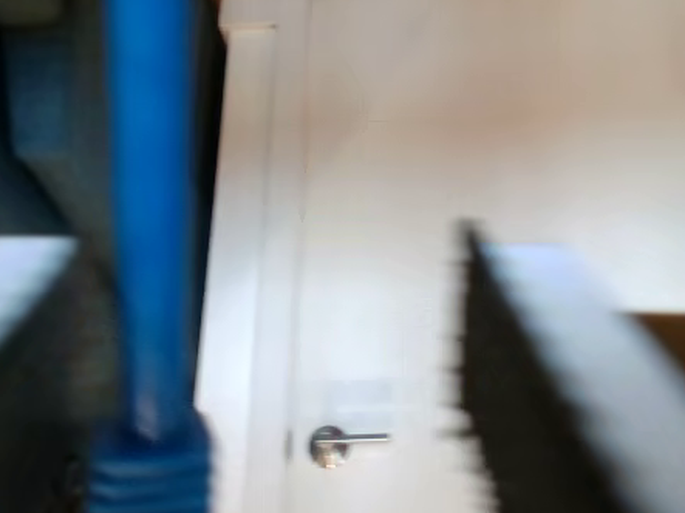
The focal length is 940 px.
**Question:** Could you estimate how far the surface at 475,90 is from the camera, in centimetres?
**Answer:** 176 cm

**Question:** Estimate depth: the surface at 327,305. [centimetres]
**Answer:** 160 cm

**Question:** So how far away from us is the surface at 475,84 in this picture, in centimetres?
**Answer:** 177 cm

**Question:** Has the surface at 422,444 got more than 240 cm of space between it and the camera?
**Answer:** no

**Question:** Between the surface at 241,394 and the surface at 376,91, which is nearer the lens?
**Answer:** the surface at 241,394

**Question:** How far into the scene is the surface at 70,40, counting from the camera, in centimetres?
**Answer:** 106 cm

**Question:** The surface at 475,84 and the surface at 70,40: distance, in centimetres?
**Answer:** 91 cm

